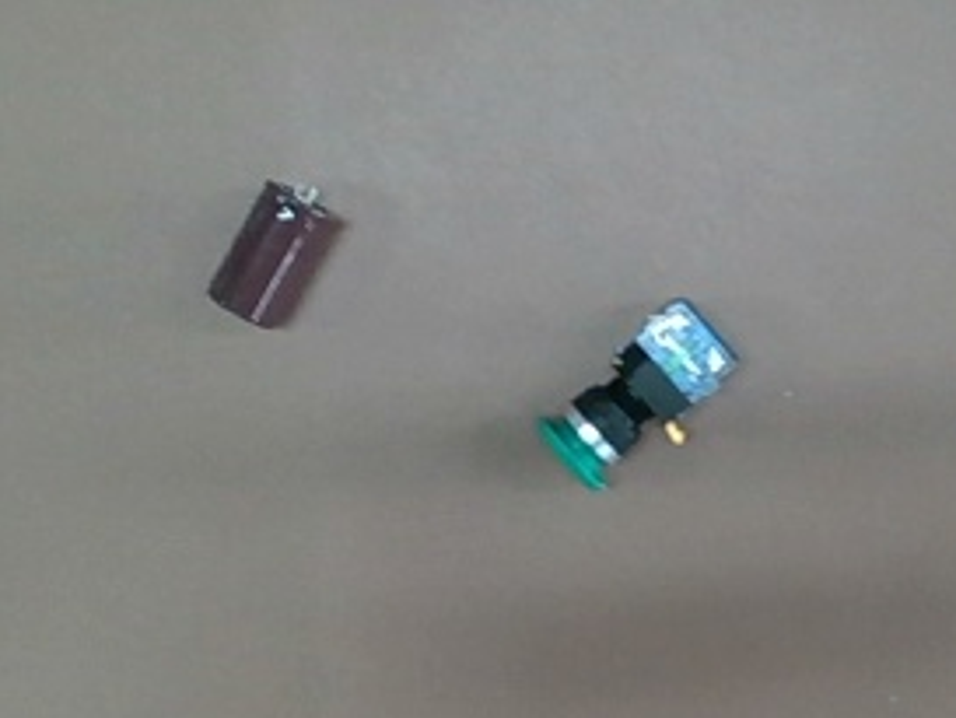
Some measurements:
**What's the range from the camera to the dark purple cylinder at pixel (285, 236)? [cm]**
52.0

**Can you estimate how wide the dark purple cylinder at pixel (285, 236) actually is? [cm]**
3.3

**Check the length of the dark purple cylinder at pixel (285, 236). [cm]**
5.8

